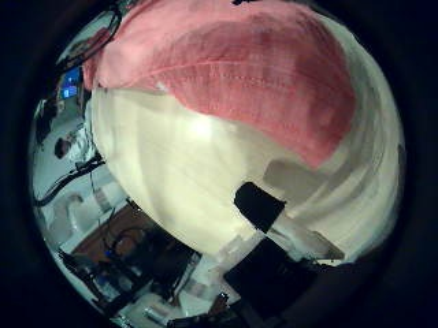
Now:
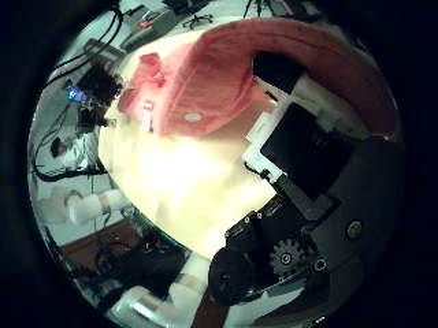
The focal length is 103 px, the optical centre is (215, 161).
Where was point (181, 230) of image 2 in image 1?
[187, 238]
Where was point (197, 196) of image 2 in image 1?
[204, 212]
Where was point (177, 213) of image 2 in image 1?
[177, 223]
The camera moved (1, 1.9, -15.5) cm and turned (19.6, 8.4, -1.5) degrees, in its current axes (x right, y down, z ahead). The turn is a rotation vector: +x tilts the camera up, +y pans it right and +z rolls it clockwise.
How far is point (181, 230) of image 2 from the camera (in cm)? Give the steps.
Same point in image 1: (187, 238)
Lens distortion: too large to triangulate
Depth ≈ 27.2 cm
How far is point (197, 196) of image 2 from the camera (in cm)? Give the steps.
Same point in image 1: (204, 212)
Lens distortion: small
Corrected for the turn = (204, 212) rotated by (-19.6, -8.4, 1.5) degrees = (180, 270)
Disparity in y = 270 - 196 = 74 px
Pixels from centre = 270 - 161 = 109 px
Depth = (focal length * move down - pixels from centre * move ahead) / disparity = (103 * 1.9 - 109 * (-15.5)) / 74 = (195.7 - (-1689.5)) / 74 = 1885.2 / 74 = 25.5 cm
